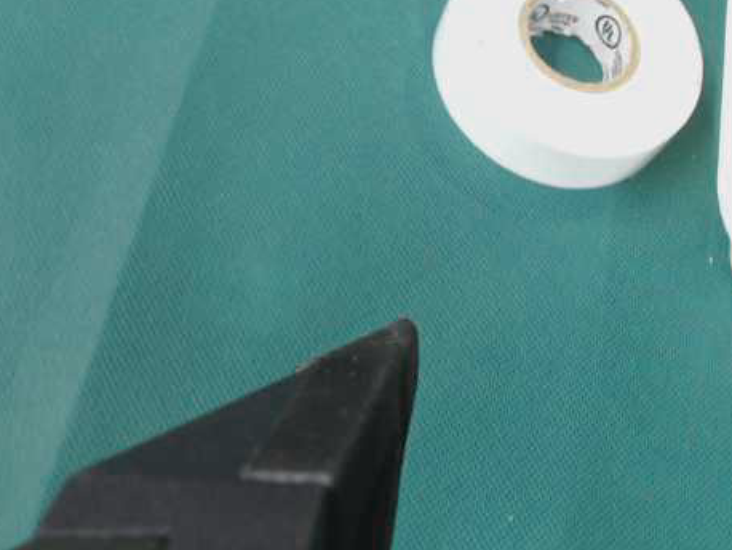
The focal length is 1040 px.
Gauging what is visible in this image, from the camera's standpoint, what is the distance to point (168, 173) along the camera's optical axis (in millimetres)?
272

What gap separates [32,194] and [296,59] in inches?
3.19

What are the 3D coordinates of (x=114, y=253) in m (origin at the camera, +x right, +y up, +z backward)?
(-0.062, 0.005, -0.261)

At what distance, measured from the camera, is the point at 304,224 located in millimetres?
274

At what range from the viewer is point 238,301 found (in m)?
0.262

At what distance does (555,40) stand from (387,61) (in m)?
0.054

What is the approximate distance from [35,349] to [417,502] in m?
0.098

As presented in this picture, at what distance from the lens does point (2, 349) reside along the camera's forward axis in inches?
9.68

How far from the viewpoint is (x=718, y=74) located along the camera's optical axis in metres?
0.322

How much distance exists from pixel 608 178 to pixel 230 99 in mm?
107

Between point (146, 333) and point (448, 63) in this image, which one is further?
point (448, 63)

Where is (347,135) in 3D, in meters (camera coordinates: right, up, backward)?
(-0.005, 0.038, -0.288)

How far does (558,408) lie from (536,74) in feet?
0.301

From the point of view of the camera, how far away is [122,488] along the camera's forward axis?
0.086 m

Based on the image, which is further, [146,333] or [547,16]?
[547,16]

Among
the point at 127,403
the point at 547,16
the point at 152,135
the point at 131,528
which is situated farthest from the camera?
the point at 547,16

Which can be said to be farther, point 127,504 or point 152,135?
point 152,135

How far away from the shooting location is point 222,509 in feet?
0.271

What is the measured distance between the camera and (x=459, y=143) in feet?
0.965

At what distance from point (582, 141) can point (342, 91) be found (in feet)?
0.223

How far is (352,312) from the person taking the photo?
267 millimetres

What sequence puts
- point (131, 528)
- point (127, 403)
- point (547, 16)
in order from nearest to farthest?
point (131, 528) → point (127, 403) → point (547, 16)

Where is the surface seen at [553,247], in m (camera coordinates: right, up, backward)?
(0.052, 0.008, -0.287)
